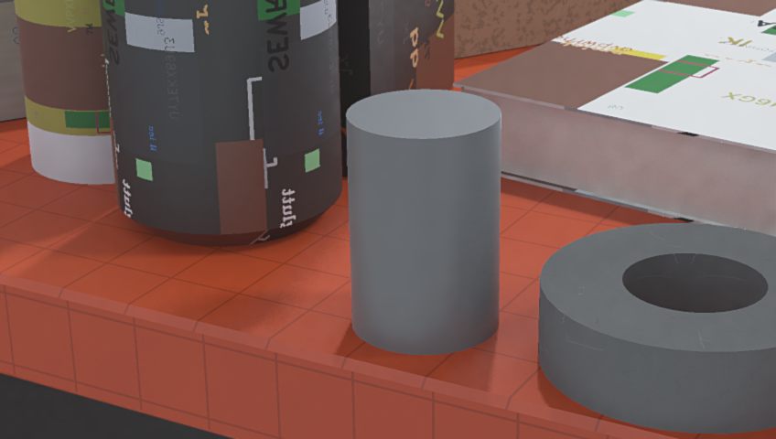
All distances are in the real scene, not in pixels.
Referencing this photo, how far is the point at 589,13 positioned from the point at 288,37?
22.3 cm

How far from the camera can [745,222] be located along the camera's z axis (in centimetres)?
43.4

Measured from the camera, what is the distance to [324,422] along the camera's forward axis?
0.379m

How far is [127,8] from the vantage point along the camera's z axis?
0.410 metres

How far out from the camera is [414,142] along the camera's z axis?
0.353 metres

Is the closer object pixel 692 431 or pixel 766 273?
pixel 692 431

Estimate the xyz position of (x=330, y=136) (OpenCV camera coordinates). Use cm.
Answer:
(-1.5, -2.2, 43.5)

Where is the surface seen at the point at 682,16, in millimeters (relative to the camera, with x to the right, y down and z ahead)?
(98, -67, 540)

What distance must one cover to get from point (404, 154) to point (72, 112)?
0.150m

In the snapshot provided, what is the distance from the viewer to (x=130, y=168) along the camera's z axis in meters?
0.429

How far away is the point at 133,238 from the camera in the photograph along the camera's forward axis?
1.441 feet

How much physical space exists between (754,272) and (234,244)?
140 millimetres

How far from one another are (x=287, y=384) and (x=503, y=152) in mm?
126

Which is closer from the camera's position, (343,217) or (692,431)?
(692,431)

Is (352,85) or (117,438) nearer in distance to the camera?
(352,85)

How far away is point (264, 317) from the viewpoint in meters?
0.392

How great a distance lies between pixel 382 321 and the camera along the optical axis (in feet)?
1.222
